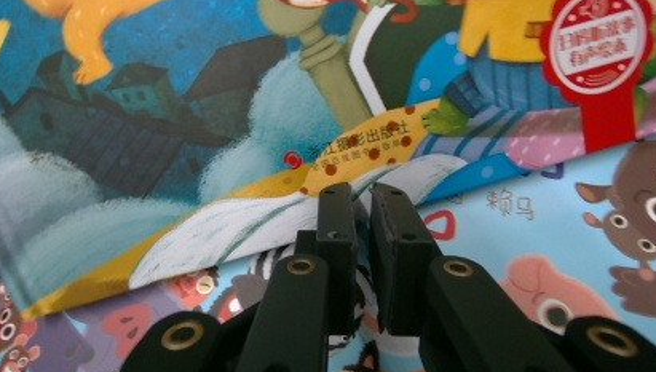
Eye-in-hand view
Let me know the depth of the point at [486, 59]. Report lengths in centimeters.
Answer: 9.4 centimeters.
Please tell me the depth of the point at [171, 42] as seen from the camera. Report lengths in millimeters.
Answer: 92 millimeters.
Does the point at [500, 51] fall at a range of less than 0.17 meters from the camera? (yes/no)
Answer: Yes.
